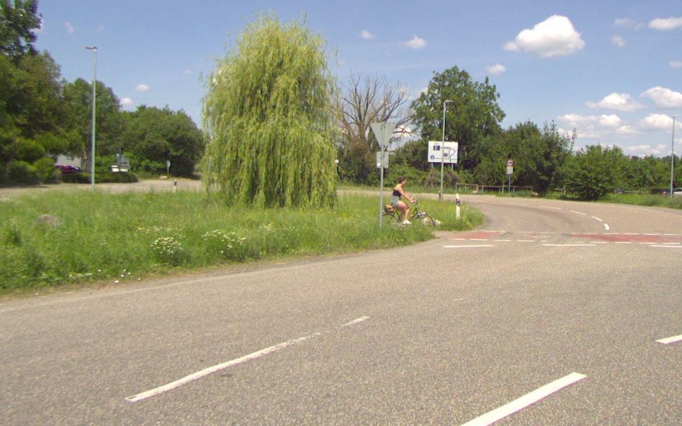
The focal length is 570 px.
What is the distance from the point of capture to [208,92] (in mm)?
28382

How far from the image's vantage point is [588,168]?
41.6 m

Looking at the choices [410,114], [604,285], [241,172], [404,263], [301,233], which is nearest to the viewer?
[604,285]

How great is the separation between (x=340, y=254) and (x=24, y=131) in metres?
44.4

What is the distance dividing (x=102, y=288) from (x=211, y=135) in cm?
2137

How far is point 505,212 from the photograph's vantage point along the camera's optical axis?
2914cm

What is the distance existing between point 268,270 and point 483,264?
412cm

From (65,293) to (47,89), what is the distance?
46355 millimetres

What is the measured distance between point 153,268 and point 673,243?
1328cm

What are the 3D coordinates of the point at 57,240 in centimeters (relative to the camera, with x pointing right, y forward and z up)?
(-503, 1031, -46)

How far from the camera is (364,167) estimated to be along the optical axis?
73.8 m

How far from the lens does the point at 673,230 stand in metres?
19.3

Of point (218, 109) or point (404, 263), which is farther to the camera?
point (218, 109)

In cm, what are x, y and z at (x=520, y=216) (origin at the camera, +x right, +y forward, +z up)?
(862, 2684, -14)

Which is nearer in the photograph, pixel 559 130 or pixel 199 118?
pixel 199 118

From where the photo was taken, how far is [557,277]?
9.32 m

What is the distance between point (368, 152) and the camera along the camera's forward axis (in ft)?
229

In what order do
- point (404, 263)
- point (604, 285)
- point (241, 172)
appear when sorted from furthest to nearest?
point (241, 172)
point (404, 263)
point (604, 285)

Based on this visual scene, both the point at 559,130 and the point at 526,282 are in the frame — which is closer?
the point at 526,282

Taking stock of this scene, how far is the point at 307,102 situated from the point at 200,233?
18.2 m

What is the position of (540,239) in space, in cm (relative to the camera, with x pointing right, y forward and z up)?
(573, 1600, -73)

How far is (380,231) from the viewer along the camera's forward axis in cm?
1433

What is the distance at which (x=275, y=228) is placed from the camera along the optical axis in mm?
12417
